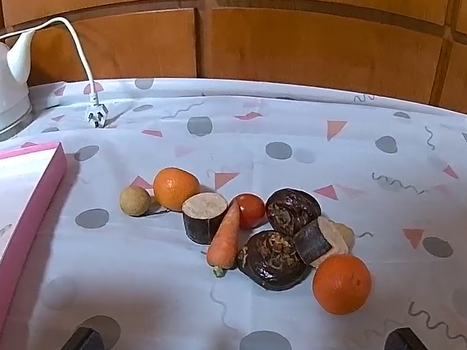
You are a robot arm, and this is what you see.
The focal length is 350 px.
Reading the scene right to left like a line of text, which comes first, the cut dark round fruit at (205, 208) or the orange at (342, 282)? the orange
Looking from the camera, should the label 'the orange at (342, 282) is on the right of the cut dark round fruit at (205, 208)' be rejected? no
